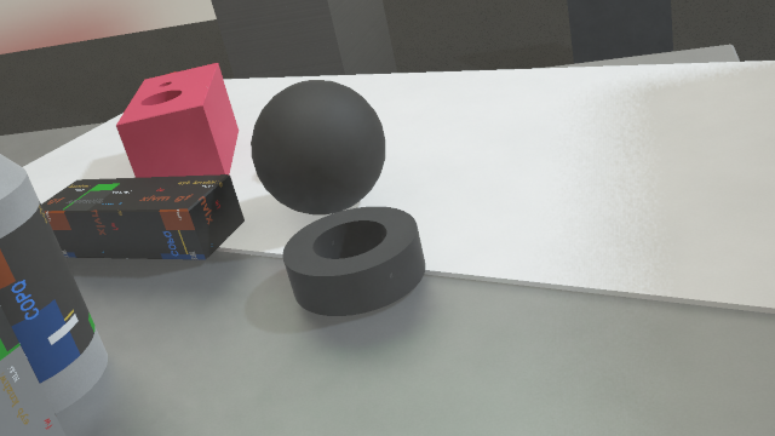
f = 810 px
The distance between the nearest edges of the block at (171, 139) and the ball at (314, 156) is 5.9cm.
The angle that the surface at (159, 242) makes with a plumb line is 0 deg.
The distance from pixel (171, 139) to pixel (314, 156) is 13.2cm.
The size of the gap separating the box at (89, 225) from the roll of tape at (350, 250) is 5.9cm.
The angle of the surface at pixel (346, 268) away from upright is 88 deg.
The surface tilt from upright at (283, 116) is 51 deg.
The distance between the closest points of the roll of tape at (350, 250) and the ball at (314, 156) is 1.7cm.
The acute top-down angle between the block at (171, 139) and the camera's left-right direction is 85 deg.
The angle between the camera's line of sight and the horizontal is 26 deg.
